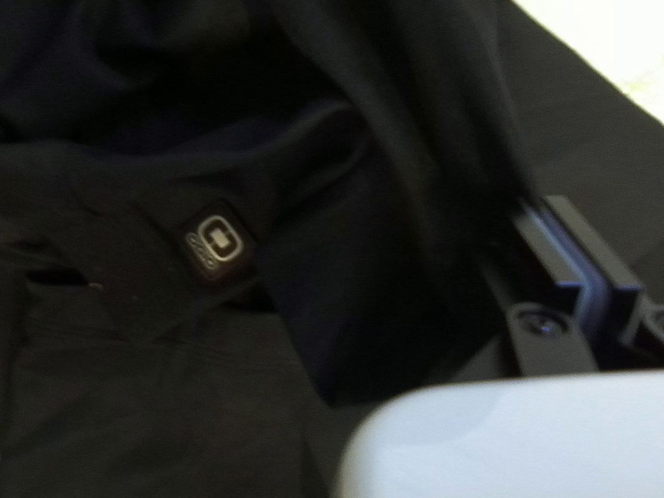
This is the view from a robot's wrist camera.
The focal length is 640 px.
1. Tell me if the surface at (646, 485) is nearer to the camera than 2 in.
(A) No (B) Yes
A
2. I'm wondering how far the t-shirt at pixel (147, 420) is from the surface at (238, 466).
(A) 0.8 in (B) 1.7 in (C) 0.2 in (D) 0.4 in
B
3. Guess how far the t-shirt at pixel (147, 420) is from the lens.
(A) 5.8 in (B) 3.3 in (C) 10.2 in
C
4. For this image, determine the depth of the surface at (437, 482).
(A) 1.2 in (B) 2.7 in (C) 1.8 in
B
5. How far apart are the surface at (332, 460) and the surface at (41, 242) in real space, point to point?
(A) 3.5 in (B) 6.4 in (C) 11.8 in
B
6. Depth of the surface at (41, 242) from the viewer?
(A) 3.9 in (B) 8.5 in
B
